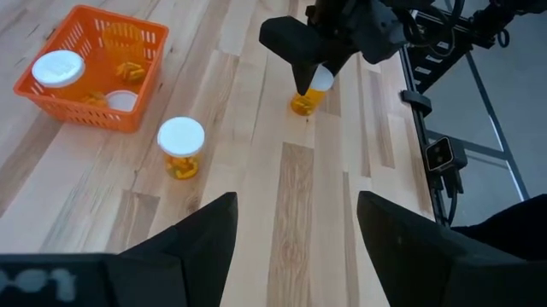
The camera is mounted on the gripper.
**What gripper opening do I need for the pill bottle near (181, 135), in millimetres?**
39 mm

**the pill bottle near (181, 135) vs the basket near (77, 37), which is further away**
the basket

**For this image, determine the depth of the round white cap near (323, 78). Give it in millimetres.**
377 mm

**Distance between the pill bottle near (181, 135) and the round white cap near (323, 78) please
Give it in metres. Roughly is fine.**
0.21 m

